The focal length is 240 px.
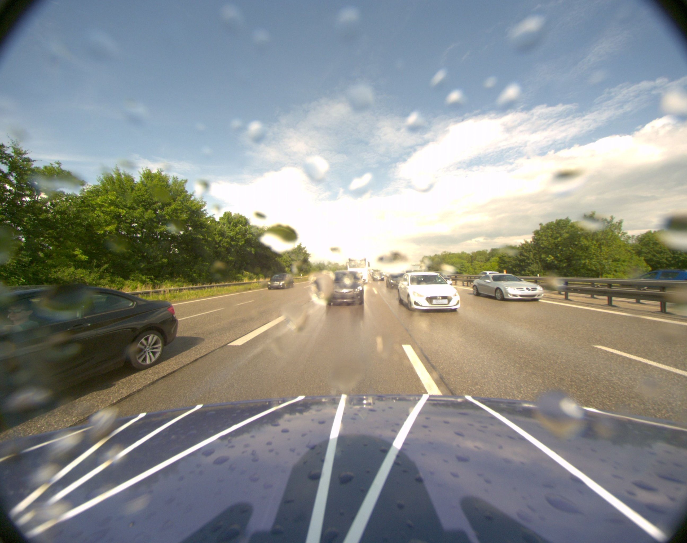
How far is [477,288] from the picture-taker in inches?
528

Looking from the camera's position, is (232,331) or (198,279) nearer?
(232,331)

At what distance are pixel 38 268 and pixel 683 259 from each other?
99.9 metres

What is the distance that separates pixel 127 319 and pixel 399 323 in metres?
6.54

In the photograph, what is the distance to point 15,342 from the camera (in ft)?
8.76

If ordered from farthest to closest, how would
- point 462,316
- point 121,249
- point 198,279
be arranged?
1. point 198,279
2. point 121,249
3. point 462,316

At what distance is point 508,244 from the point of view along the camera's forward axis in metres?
60.3

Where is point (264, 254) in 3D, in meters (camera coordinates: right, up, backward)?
(-11.68, 2.81, -35.15)

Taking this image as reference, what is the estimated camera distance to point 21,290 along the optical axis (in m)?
10.5

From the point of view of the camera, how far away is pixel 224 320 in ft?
29.4

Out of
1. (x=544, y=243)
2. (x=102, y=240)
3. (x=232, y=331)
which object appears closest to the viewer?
(x=232, y=331)

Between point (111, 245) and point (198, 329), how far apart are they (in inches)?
533

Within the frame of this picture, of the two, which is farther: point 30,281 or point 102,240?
point 102,240

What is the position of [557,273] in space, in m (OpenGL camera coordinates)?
(37.79, 0.15, -42.86)

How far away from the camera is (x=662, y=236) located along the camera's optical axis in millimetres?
59623

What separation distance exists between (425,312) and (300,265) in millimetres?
50321

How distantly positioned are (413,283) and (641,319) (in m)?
7.08

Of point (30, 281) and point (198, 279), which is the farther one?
point (198, 279)

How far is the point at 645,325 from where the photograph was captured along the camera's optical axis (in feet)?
21.5

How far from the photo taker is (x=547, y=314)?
860cm

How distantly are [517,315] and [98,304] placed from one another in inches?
429

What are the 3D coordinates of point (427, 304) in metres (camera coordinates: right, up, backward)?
(2.96, -1.09, -8.63)

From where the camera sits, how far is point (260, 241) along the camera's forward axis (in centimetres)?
3139
